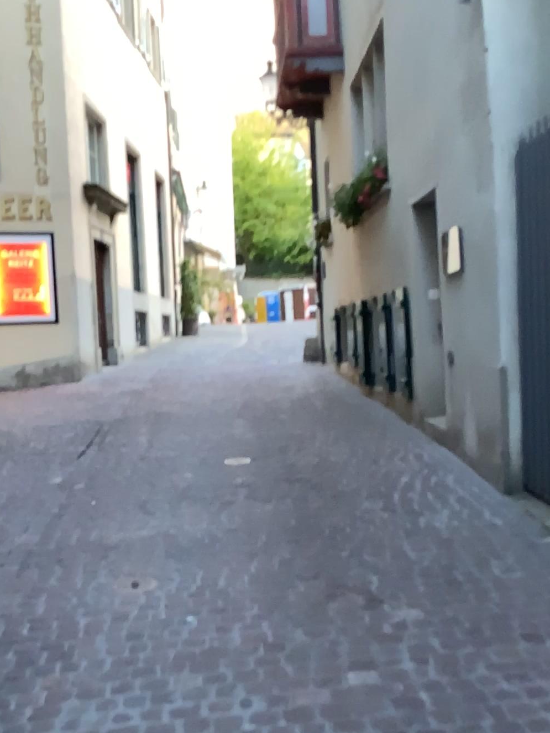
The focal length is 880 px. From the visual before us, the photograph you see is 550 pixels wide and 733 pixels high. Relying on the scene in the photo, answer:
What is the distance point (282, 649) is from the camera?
3.19m

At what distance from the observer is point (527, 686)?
2.82 metres

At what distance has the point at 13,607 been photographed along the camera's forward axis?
12.4 ft

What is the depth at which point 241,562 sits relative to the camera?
417 centimetres

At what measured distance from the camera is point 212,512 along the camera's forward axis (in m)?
4.98

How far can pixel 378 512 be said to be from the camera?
4.97 meters

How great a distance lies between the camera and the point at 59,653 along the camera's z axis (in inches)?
131

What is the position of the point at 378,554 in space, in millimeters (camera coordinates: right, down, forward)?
(497, 903, 4235)

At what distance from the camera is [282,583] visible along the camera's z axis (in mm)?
3883

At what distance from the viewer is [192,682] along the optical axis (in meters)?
2.98
